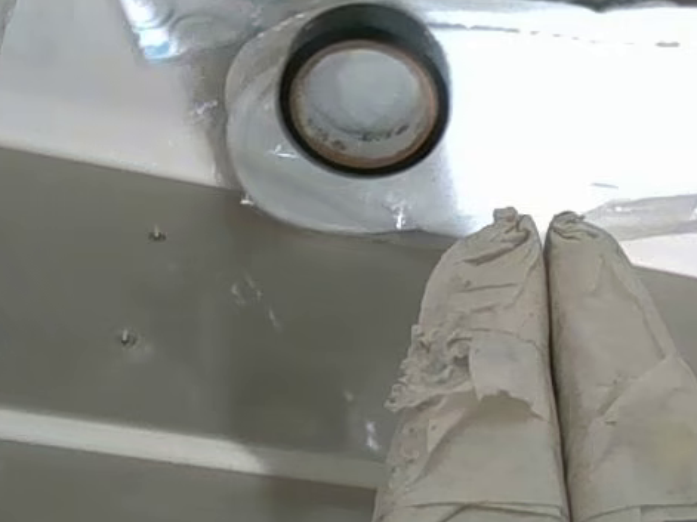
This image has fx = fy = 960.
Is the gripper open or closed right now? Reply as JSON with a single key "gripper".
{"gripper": "closed"}
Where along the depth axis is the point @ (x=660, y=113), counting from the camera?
roughly 371 mm
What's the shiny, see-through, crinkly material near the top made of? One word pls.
Plastic
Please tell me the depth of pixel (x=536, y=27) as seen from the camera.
roughly 351 mm
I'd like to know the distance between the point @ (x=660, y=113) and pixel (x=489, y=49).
roughly 76 mm
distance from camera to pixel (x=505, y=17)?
roughly 350 mm
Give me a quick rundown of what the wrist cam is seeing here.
Two gripper fingers wrapped in worn, beige tape come in from the bottom right, with the left one torn and peeling. Above them is a dark round ring with a brownish inner edge, lying on shiny clear plastic over a white area. The rest is a grey surface with a pale stripe and a couple of small marks on the left.
